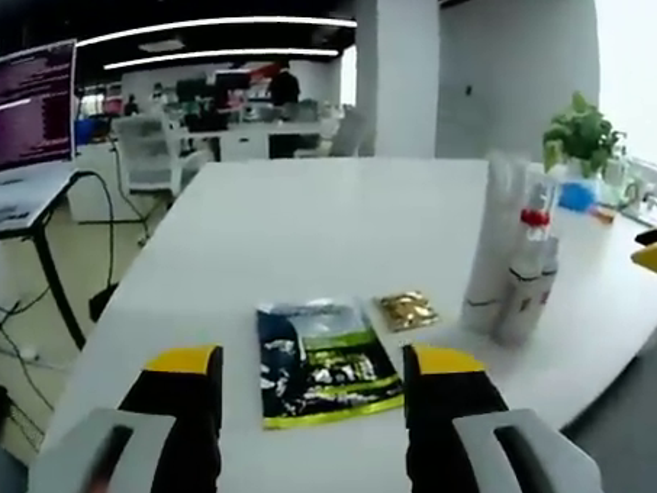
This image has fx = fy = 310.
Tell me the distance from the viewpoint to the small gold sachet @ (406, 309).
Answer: About 1.1 ft
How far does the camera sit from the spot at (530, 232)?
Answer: About 0.8 ft
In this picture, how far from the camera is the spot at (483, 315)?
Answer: About 1.0 ft
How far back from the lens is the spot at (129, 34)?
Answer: About 10.1 ft
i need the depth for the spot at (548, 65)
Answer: About 6.3 ft
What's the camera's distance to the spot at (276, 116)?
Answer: About 11.2 ft
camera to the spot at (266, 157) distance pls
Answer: About 7.8 ft
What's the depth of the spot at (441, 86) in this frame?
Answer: About 11.3 ft
